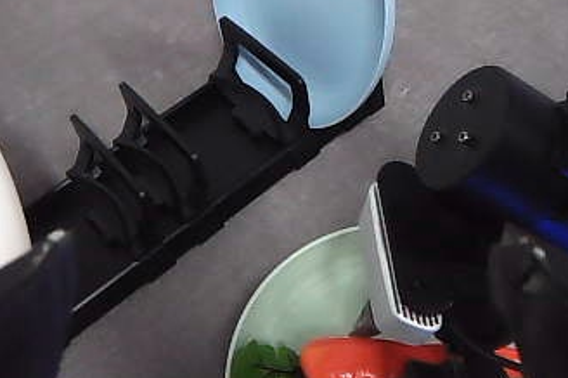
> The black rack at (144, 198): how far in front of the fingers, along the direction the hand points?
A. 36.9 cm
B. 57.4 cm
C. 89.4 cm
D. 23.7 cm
A.
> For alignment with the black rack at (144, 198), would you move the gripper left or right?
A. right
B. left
B.
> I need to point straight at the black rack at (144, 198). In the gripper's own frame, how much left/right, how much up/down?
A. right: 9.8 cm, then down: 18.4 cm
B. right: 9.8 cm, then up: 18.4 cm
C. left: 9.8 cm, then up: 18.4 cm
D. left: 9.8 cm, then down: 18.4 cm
D.
